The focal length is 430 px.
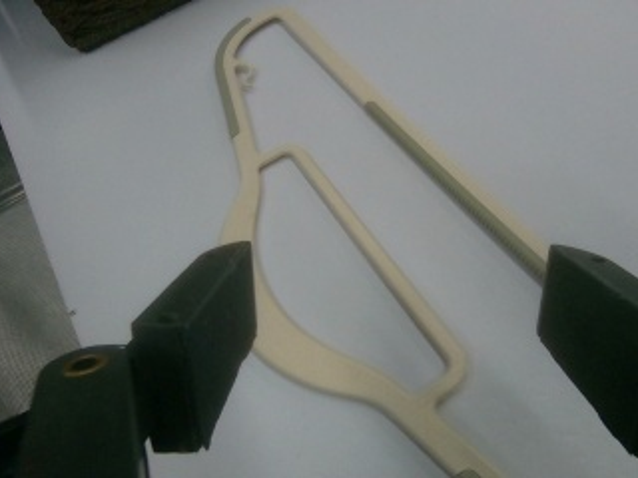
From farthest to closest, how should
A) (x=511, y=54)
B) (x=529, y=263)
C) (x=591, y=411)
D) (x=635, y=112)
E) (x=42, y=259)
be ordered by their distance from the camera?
(x=42, y=259) > (x=511, y=54) > (x=635, y=112) > (x=529, y=263) > (x=591, y=411)

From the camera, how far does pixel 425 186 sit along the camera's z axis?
212 millimetres

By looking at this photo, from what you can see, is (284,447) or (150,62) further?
(150,62)

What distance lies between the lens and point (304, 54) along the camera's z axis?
0.291 meters

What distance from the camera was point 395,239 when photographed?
0.653ft

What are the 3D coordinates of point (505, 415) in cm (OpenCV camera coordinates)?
(6.7, 6.4, 15.0)

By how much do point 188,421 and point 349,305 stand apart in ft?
0.394

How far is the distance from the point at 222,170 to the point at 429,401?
16.3 centimetres

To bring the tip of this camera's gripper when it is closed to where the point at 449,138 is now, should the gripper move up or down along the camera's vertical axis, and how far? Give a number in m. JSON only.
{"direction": "up", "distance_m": 0.060}

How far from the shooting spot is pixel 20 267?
0.912ft

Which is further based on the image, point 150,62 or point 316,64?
point 150,62

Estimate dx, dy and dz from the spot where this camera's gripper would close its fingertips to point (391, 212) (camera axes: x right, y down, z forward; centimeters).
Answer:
(1.6, -2.0, 9.7)

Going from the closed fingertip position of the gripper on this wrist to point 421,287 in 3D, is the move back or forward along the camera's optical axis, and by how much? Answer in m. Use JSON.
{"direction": "forward", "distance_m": 0.072}

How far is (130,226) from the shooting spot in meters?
0.237

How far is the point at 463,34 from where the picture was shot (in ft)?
0.891

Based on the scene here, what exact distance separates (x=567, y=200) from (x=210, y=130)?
20.1cm

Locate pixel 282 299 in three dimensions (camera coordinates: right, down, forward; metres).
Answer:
(-0.016, 0.027, 0.194)

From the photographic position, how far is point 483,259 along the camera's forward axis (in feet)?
0.605

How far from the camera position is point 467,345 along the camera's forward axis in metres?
0.166

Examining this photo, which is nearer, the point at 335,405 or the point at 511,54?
the point at 335,405

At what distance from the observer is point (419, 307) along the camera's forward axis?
178 millimetres

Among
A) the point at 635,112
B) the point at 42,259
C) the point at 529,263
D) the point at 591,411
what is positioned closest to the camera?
the point at 591,411

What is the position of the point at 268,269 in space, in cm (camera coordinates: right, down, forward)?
(-2.3, 1.4, 20.5)

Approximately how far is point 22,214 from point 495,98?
33.6 centimetres

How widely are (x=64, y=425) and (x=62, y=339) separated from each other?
0.666ft

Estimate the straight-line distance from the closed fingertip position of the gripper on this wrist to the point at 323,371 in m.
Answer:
0.076

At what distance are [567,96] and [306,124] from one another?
0.481 feet
